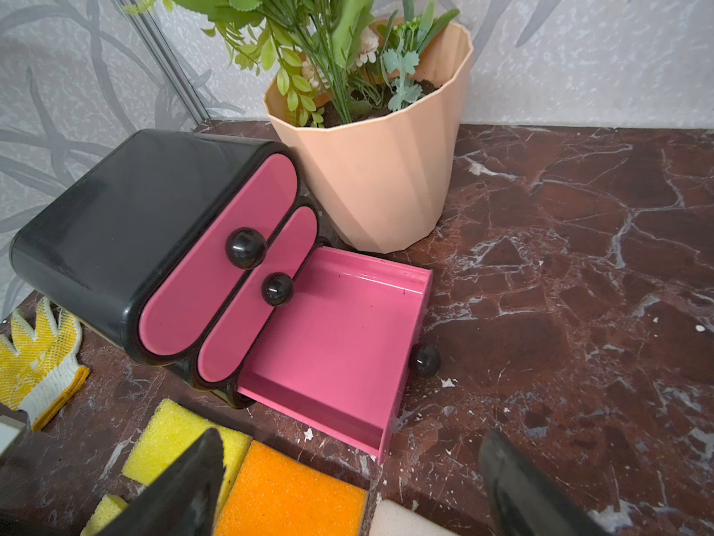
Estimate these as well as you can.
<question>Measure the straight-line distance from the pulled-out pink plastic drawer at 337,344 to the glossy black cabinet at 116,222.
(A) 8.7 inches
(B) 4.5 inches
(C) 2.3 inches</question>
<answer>(A)</answer>
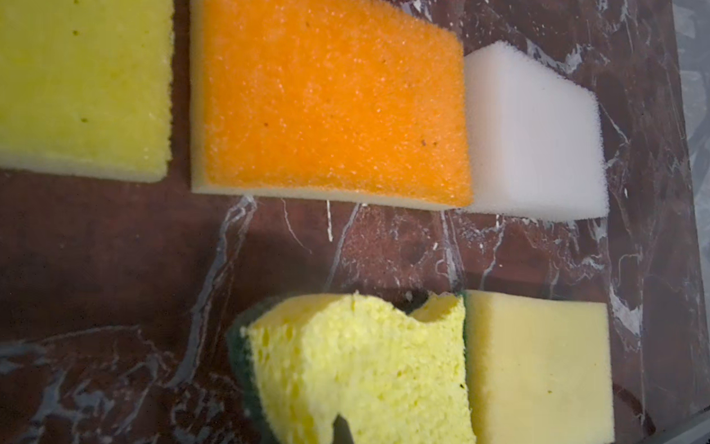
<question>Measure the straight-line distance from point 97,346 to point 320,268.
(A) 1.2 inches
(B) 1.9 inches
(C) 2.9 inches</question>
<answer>(C)</answer>
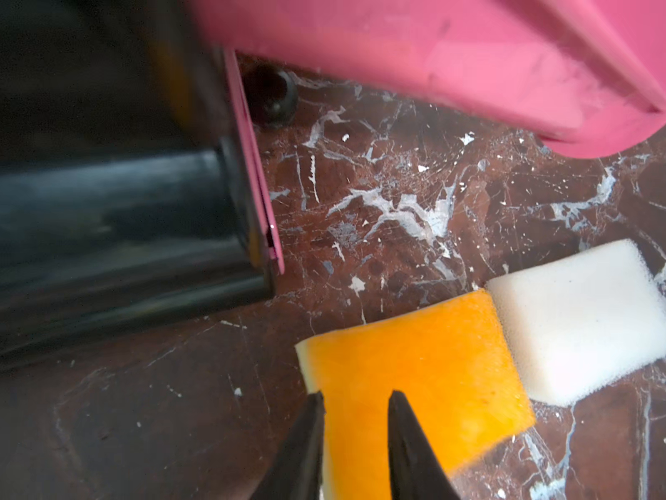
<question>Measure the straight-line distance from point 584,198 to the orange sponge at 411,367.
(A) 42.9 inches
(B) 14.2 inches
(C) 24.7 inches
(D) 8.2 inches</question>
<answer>(D)</answer>
